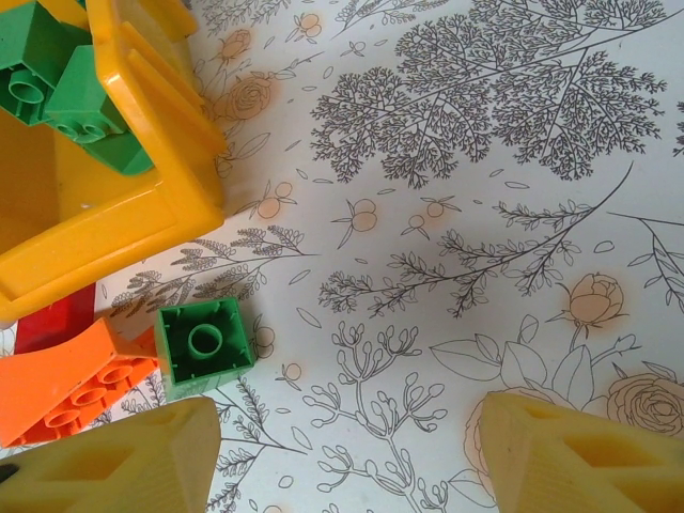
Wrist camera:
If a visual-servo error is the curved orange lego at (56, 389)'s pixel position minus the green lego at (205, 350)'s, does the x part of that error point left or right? left
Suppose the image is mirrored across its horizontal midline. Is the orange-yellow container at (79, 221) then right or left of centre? left
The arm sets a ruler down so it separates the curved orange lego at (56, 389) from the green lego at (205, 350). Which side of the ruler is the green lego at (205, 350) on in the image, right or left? right
